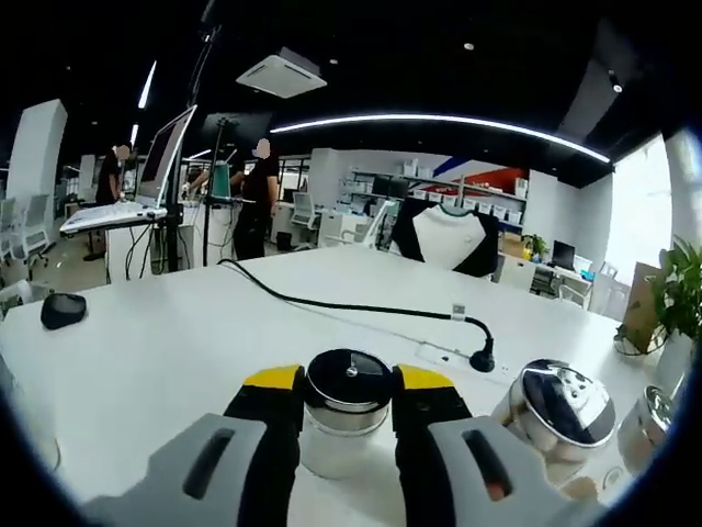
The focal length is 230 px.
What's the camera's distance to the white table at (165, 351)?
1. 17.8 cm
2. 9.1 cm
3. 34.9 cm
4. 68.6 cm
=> 1
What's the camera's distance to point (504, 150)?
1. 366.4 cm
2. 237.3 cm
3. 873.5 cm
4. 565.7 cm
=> 1
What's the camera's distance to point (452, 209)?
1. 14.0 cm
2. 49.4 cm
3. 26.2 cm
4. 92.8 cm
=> 4
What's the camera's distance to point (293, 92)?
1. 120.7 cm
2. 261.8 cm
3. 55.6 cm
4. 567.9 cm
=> 2
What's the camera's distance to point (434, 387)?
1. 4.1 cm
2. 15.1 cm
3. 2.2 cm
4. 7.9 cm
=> 4
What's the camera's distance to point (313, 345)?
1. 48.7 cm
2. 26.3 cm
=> 2
